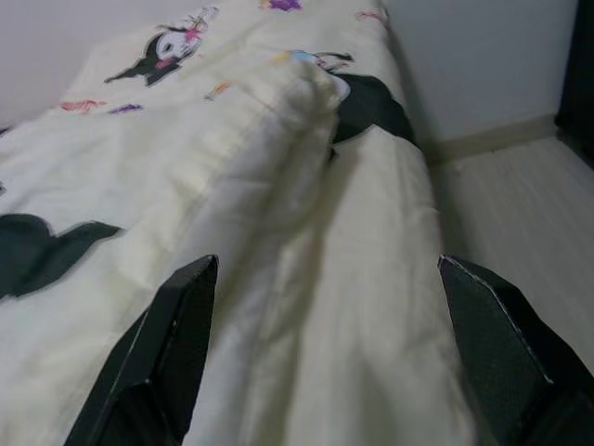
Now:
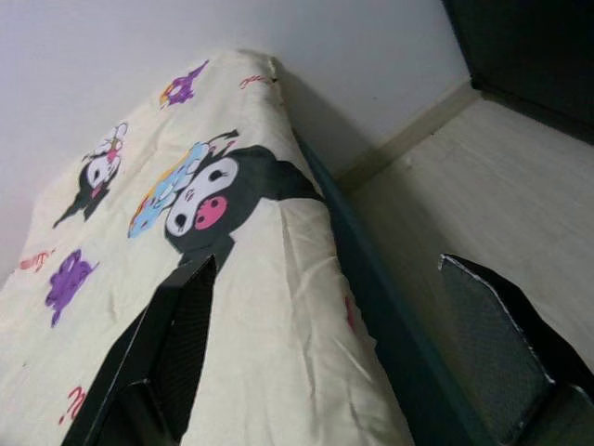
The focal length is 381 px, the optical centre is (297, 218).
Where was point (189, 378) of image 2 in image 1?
on the gripper
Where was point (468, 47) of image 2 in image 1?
[573, 80]
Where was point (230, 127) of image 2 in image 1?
[342, 50]
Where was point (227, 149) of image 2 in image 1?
[338, 69]
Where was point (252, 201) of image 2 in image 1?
[363, 124]
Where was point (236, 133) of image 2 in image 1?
[349, 58]
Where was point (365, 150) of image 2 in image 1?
[423, 138]
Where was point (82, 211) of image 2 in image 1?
[143, 76]
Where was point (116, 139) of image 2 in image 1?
[201, 21]
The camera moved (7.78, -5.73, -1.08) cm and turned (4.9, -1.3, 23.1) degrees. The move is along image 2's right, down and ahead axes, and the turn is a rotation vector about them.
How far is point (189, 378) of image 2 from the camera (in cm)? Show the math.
Match in image 1: it moves with the camera, so can't triangulate
Depth by eye: about 8.2 cm
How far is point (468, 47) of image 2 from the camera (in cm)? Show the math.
Match in image 1: (573, 80)
Lens distortion: small
Without the rotation = (573, 80) rotated by (-4.9, 1.3, -23.1) degrees = (507, 18)
Shift in x = 507 - 468 = 39 px
Pixels from centre = 507 - 297 = 210 px
Depth = (focal length * move right - pixels from centre * move ahead) / shift = (381 * 7.78 - 210 * (-1.08)) / 39 = (2964.18 - (-226.8)) / 39 = 3190.98 / 39 = 81.8 cm
